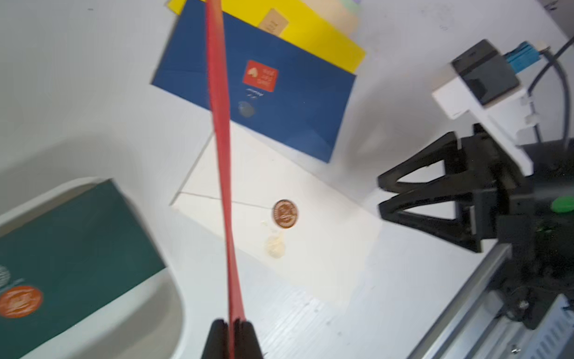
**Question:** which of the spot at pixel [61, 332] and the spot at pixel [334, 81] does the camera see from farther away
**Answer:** The more distant is the spot at pixel [334, 81].

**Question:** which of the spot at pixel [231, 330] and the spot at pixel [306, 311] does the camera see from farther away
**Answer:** The more distant is the spot at pixel [306, 311].

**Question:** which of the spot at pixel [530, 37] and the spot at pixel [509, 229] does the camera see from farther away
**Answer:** The more distant is the spot at pixel [530, 37].

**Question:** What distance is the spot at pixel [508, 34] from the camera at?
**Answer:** 19.8 inches from the camera.

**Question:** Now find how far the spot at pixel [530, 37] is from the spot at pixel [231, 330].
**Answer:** Best guess: 24.2 inches.

